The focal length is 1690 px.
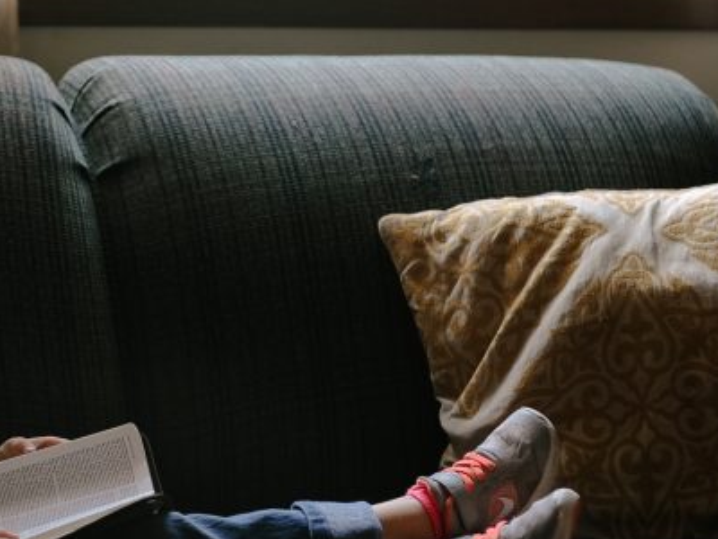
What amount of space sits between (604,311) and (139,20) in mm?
882

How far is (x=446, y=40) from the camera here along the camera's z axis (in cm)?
251

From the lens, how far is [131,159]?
1.93m

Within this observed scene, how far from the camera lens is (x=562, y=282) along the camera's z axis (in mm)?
1816

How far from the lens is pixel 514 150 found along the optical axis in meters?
2.06

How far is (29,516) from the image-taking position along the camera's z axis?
1.52 metres

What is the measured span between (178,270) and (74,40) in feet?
1.88

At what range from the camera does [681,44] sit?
8.71 ft

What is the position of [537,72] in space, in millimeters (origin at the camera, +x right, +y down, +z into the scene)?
(226, -252, 2201)

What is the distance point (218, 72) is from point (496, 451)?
2.12 feet

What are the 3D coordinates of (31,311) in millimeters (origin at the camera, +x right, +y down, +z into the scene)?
(-349, 45, 1780)

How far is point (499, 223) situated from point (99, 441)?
53 centimetres

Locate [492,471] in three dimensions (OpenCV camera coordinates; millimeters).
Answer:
(128, 196, 1662)

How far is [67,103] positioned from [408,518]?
75 cm

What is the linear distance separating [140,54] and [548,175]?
2.03 ft

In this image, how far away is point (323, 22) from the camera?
2430 millimetres

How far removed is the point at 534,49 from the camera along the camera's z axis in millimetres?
2568

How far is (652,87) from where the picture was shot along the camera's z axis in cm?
223
